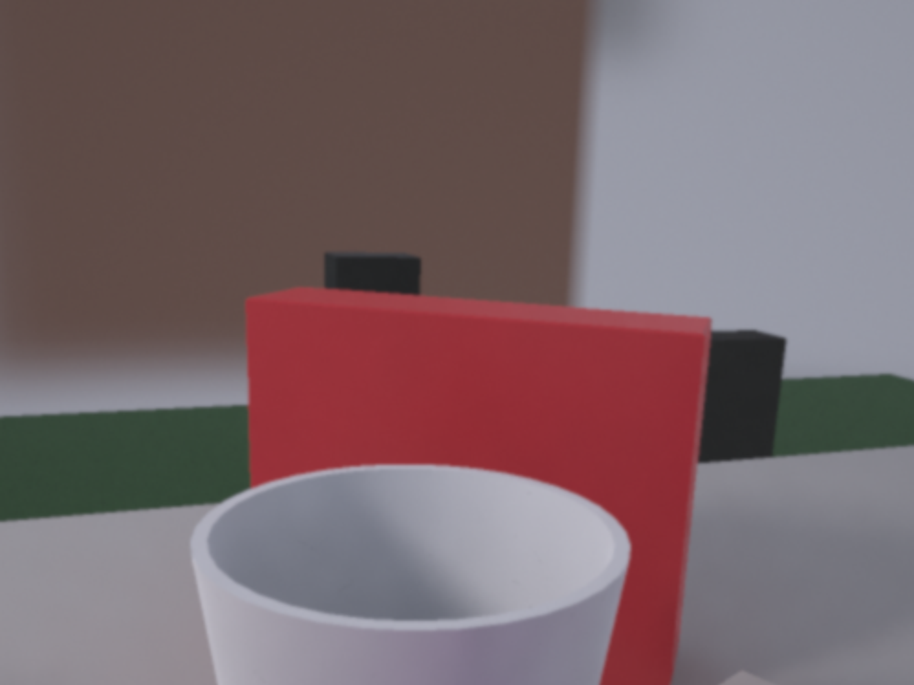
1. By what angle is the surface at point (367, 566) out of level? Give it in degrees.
82
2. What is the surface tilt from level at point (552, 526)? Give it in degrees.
82
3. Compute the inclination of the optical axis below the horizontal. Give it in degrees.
10
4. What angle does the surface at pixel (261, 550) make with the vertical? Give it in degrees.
8
